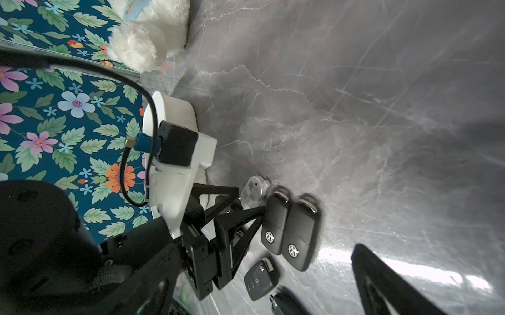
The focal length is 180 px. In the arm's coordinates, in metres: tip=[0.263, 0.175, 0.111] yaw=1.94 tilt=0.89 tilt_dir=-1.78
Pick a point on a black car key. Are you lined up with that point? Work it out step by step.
Black car key: pixel (302, 224)
Spot straight below the gripper: (339, 210)
Offset right in the picture: about -0.031 m
Offset up in the picture: about -0.018 m
Picture right, in the arm's axes = (cos(yaw), sin(yaw)) = (cos(1.94), sin(1.94)) = (-0.361, 0.933)
Picture up, in the arm's axes = (-sin(yaw), cos(yaw)) = (-0.933, -0.361)
Move = offset right * picture right + offset up * picture up = -0.031 * (-0.361, 0.933) + (-0.018) * (-0.933, -0.361) = (0.028, -0.022) m
Target = tip + move = (0.263, 0.175) + (0.028, -0.022) = (0.291, 0.153) m
Length of the move = sqrt(0.028^2 + (-0.022)^2) = 0.036 m
Lined up (within 0.02 m)? 0.036 >= 0.02, so no
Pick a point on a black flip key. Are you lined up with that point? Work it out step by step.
Black flip key: pixel (262, 277)
Spot straight below the gripper: (339, 210)
Offset right in the picture: about -0.088 m
Offset up in the picture: about -0.097 m
Picture right, in the arm's axes = (cos(yaw), sin(yaw)) = (cos(1.94), sin(1.94)) = (-0.361, 0.933)
Picture up, in the arm's axes = (-sin(yaw), cos(yaw)) = (-0.933, -0.361)
Move = offset right * picture right + offset up * picture up = -0.088 * (-0.361, 0.933) + (-0.097) * (-0.933, -0.361) = (0.122, -0.047) m
Target = tip + move = (0.263, 0.175) + (0.122, -0.047) = (0.385, 0.128) m
Length of the move = sqrt(0.122^2 + (-0.047)^2) = 0.131 m
Lined up (within 0.02 m)? 0.131 >= 0.02, so no
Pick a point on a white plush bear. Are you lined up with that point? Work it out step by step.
White plush bear: pixel (150, 37)
Spot straight below the gripper: (339, 210)
Offset right in the picture: about -0.249 m
Offset up in the picture: about 0.214 m
Picture right, in the arm's axes = (cos(yaw), sin(yaw)) = (cos(1.94), sin(1.94)) = (-0.361, 0.933)
Picture up, in the arm's axes = (-sin(yaw), cos(yaw)) = (-0.933, -0.361)
Move = offset right * picture right + offset up * picture up = -0.249 * (-0.361, 0.933) + 0.214 * (-0.933, -0.361) = (-0.110, -0.310) m
Target = tip + move = (0.263, 0.175) + (-0.110, -0.310) = (0.153, -0.135) m
Length of the move = sqrt((-0.110)^2 + (-0.310)^2) = 0.329 m
Lined up (within 0.02 m)? 0.329 >= 0.02, so no
